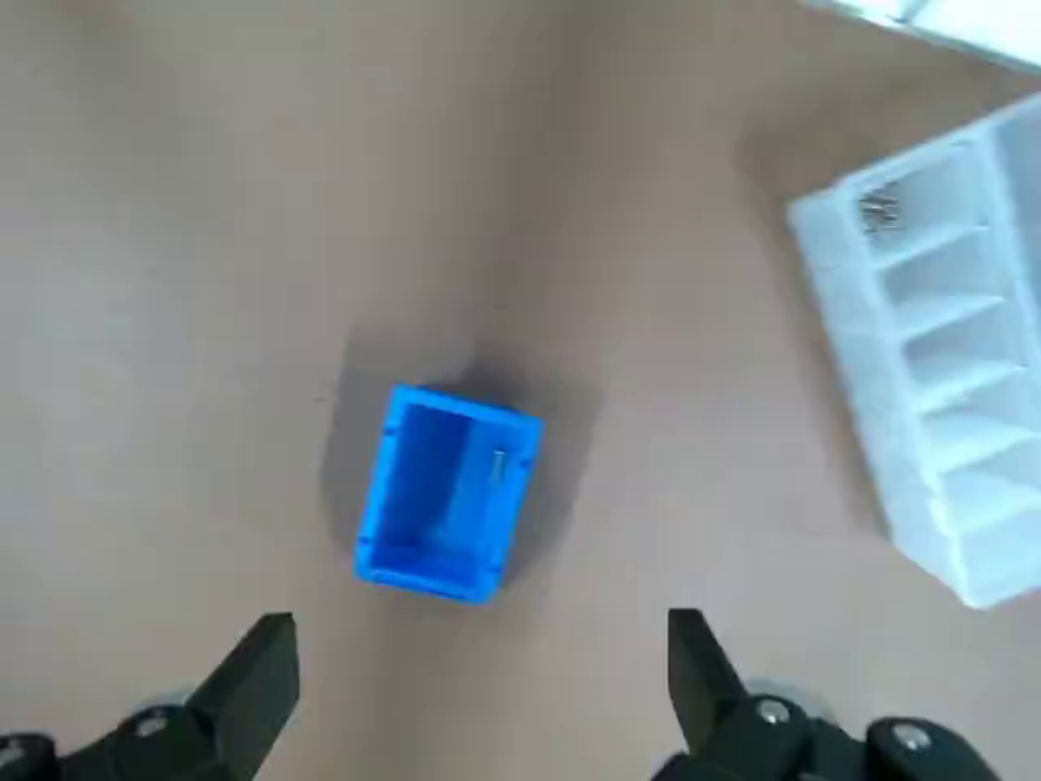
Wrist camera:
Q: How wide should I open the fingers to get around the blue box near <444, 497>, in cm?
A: Close to 11.7 cm.
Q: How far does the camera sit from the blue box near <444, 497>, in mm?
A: Looks like 553 mm.
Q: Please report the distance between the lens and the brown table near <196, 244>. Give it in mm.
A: I'd say 513 mm.
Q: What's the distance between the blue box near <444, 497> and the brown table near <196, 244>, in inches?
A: Estimated: 11.6 in.
